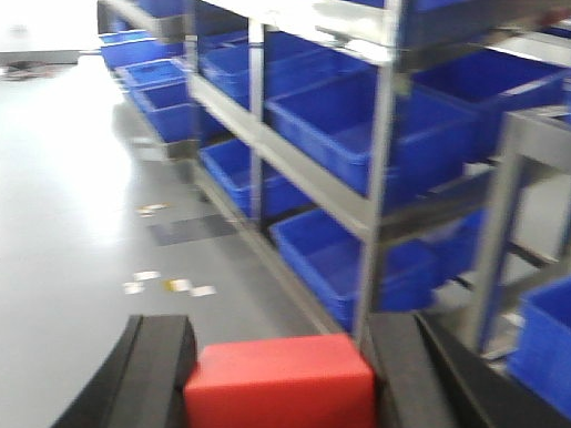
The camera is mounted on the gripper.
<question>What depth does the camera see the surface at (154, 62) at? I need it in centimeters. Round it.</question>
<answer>about 312 centimeters</answer>
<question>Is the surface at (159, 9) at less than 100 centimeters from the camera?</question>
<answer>no</answer>
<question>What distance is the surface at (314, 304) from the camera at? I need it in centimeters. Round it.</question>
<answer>about 156 centimeters</answer>
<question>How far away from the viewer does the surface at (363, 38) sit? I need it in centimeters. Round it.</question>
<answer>about 113 centimeters</answer>
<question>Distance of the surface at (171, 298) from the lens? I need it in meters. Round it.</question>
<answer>about 1.81 meters</answer>
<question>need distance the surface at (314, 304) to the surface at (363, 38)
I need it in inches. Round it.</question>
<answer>about 30 inches</answer>
